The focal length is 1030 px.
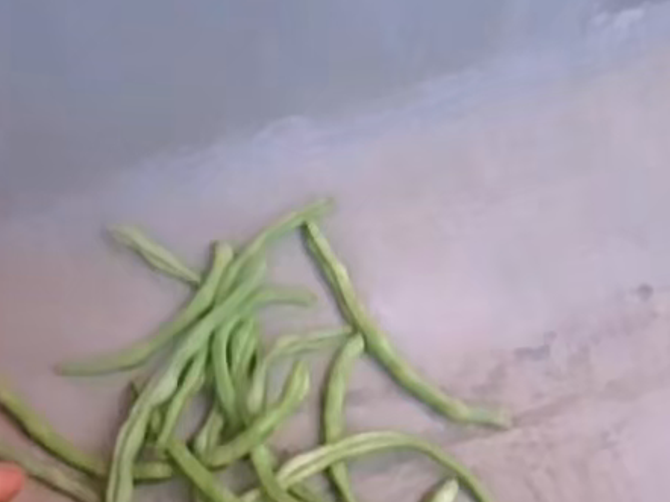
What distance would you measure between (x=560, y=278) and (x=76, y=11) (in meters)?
0.335

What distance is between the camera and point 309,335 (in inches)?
23.51

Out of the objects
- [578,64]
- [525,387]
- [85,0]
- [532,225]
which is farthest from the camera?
[578,64]

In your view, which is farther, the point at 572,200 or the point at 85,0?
the point at 572,200

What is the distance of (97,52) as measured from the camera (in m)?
0.561

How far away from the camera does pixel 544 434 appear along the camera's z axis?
23.08 inches

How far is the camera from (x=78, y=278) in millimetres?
632

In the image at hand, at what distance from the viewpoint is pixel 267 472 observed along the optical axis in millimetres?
536

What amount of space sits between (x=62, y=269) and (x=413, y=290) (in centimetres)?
21.7

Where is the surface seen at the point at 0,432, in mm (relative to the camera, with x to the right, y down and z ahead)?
(-182, 99, 560)

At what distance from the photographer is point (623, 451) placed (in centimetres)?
58.5

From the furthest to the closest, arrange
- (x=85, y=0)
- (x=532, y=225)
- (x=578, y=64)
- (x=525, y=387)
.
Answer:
(x=578, y=64) → (x=532, y=225) → (x=525, y=387) → (x=85, y=0)

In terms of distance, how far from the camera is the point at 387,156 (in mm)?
714

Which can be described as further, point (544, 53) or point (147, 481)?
point (544, 53)

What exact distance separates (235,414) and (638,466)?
0.231 m

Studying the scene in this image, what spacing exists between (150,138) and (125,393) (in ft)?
0.501

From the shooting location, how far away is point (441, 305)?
0.643 meters

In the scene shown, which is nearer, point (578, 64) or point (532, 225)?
point (532, 225)

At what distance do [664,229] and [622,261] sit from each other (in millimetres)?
41

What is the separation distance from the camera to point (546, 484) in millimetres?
567

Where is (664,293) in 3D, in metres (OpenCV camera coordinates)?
(0.212, 0.027, 0.657)

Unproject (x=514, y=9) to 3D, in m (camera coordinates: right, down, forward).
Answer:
(0.121, -0.162, 0.693)

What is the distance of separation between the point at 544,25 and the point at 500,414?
28.8 centimetres
